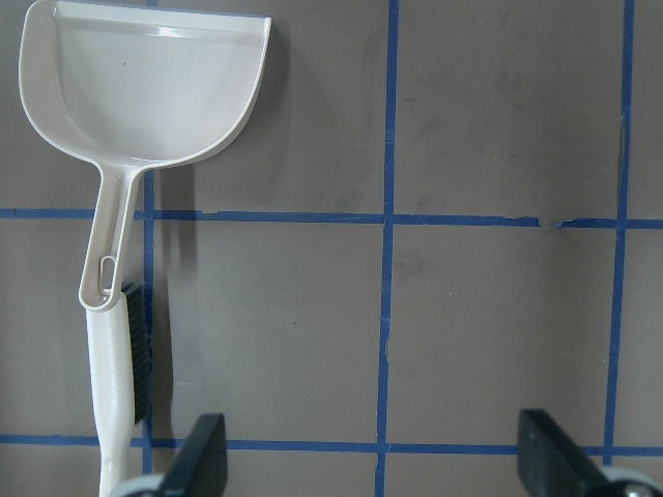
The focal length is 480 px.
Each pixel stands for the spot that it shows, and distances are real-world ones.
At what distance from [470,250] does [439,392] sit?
152 millimetres

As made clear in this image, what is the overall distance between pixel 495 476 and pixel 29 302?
0.519 m

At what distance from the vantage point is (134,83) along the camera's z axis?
18.86 inches

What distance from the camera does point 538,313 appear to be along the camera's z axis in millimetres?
491

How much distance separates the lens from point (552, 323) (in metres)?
0.492

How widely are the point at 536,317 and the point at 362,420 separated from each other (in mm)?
209

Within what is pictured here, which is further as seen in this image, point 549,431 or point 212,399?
point 212,399

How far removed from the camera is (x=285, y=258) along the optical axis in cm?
49.0

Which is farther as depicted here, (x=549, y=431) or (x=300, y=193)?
(x=300, y=193)

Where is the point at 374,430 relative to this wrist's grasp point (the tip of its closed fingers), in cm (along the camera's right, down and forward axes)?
(2.8, 13.3, 33.9)

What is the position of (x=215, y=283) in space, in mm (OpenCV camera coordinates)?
(-125, 39, 492)

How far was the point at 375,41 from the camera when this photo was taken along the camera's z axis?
1.560 feet

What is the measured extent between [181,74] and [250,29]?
81 mm

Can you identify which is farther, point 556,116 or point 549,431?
point 556,116

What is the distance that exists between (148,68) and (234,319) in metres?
0.267

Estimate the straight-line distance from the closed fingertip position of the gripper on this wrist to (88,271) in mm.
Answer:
336

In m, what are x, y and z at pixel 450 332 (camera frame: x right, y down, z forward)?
(0.116, 0.090, 0.493)

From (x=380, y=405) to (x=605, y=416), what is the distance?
0.770 feet

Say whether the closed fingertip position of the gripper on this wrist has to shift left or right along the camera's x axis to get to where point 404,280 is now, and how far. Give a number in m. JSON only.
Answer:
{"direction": "right", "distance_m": 0.058}

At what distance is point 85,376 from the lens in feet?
1.635

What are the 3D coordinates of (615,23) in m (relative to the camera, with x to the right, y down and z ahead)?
(0.276, -0.221, 0.473)

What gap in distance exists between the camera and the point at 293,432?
500 mm

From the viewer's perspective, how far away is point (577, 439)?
1.636 ft

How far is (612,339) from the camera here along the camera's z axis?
1.615ft

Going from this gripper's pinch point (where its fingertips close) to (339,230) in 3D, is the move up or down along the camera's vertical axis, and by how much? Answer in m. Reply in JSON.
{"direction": "up", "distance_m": 0.075}
